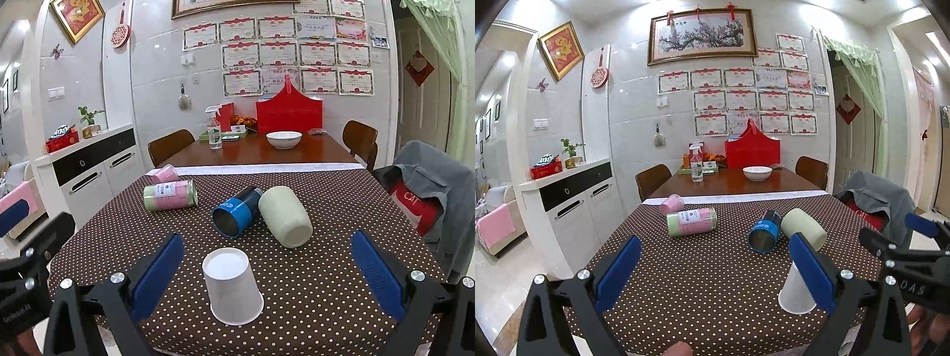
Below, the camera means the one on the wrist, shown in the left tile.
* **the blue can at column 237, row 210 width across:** 65 mm
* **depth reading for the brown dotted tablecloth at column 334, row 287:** 262 mm
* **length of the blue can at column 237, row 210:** 99 mm
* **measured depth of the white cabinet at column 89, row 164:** 1018 mm
